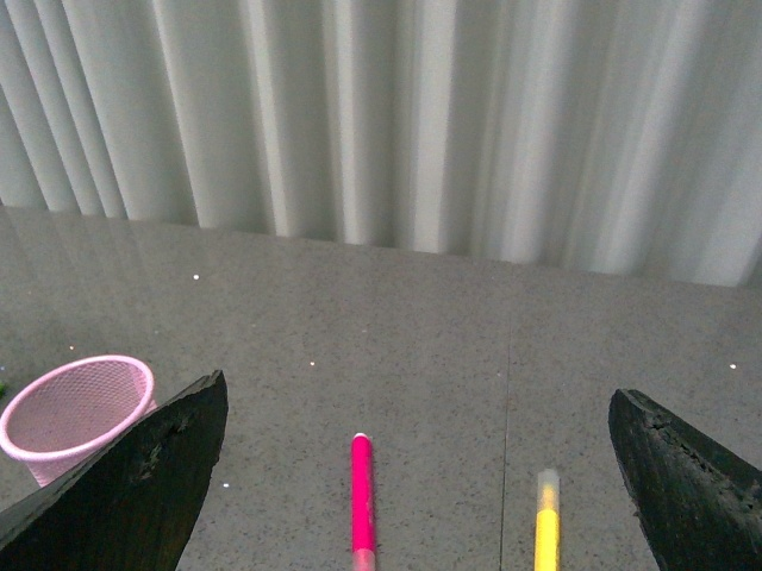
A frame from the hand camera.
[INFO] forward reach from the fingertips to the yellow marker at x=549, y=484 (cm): 16
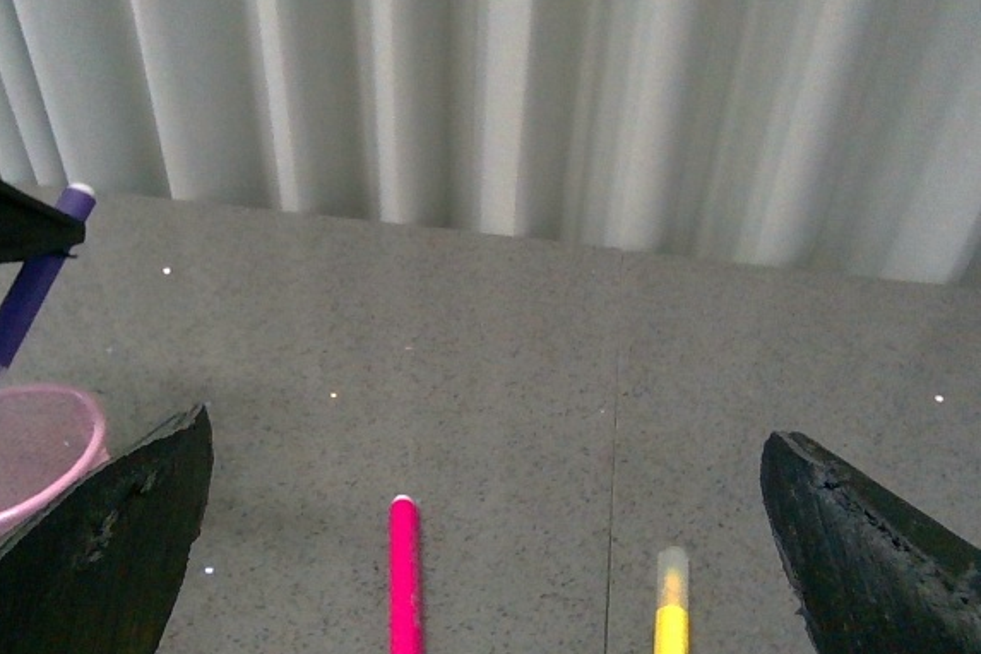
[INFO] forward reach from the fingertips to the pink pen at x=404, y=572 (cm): 15
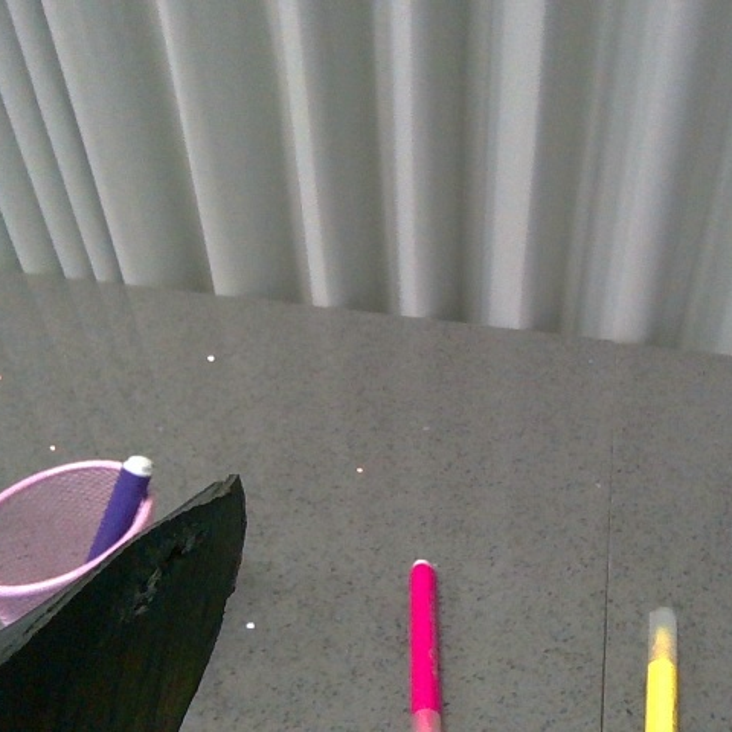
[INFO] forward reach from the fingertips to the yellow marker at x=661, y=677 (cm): 12
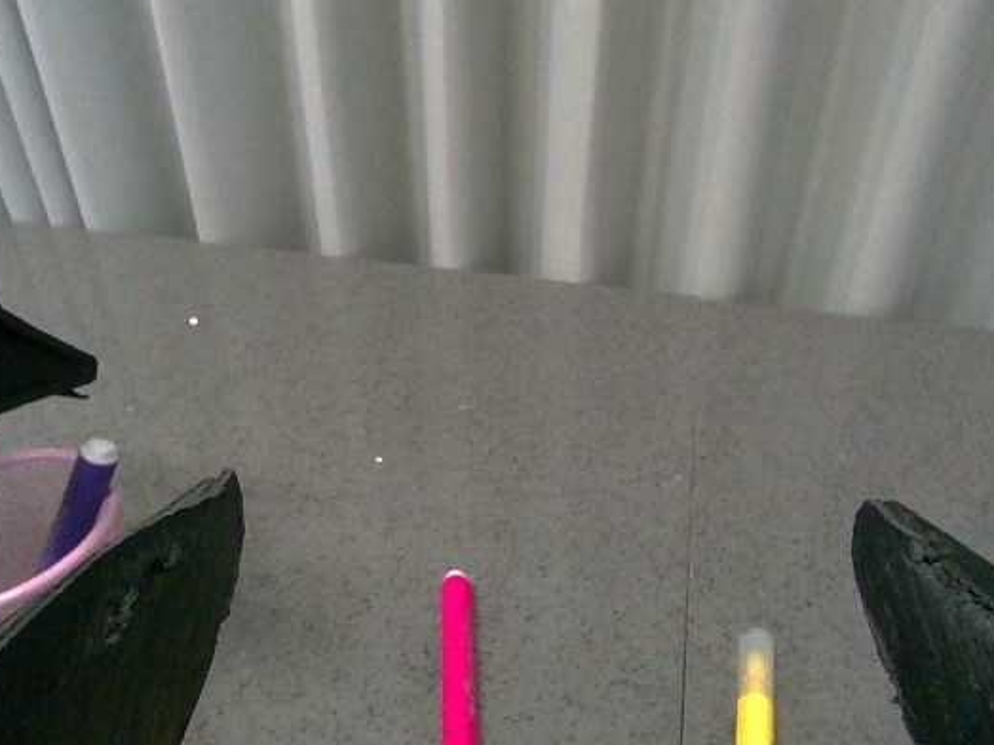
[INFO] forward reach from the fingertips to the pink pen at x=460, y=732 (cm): 12
